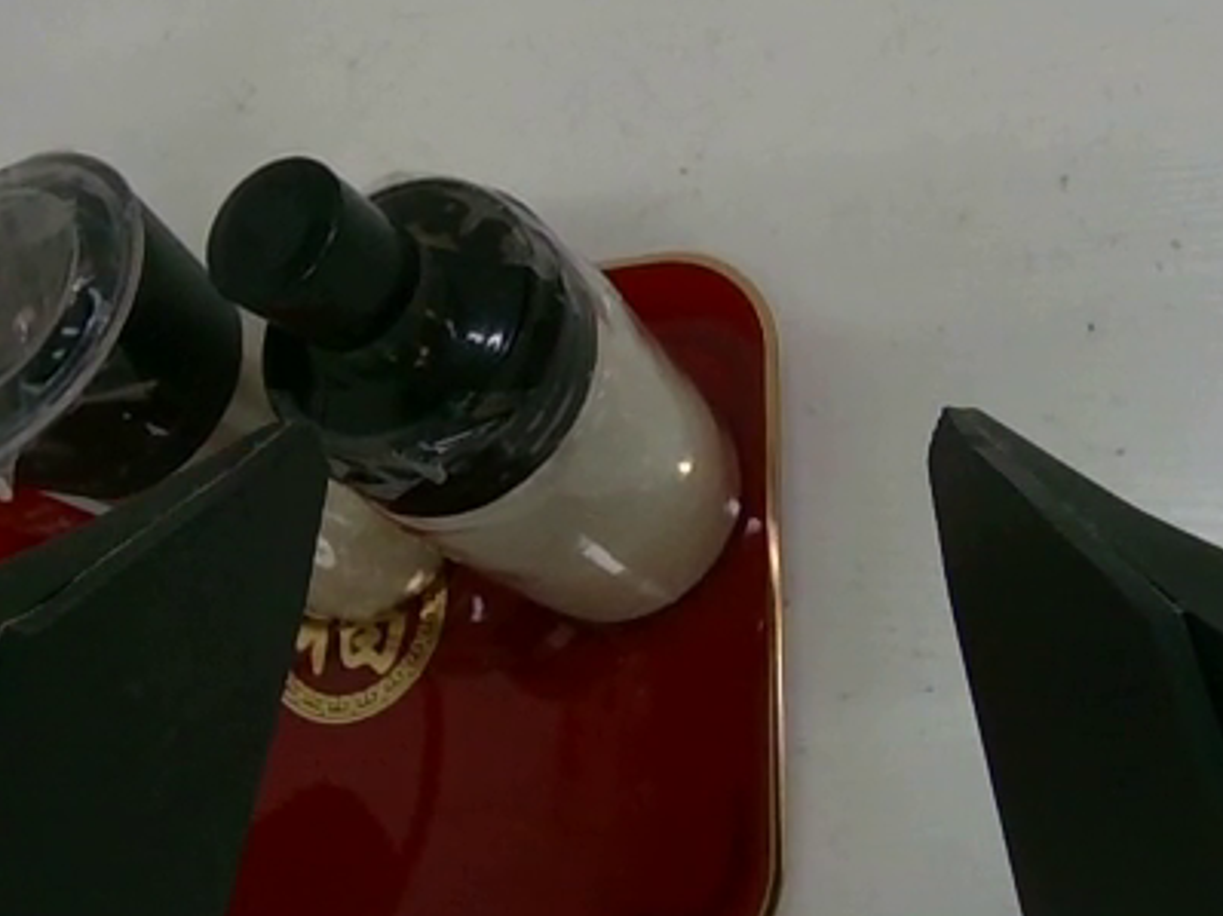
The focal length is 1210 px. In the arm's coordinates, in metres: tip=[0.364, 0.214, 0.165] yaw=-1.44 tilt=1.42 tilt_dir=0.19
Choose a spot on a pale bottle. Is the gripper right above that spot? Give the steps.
Pale bottle: at (553, 433)
Spot straight below the gripper: (865, 684)
Error right in the picture ≈ -0.032 m
Error up in the picture ≈ 0.025 m
Picture right, in the arm's axes = (cos(yaw), sin(yaw)) = (cos(-1.44), sin(-1.44)) = (0.130, -0.991)
Picture up, in the arm's axes = (-sin(yaw), cos(yaw)) = (0.991, 0.130)
Move = error right · picture right + error up · picture up = -0.032 · (0.130, -0.991) + 0.025 · (0.991, 0.130) = (0.021, 0.035) m
Goal = tip + move = (0.364, 0.214) + (0.021, 0.035) = (0.385, 0.249) m
Length of the move = √(0.021² + 0.035²) = 0.041 m
Lined up (within 0.02 m)? 0.041 ≥ 0.02, so no
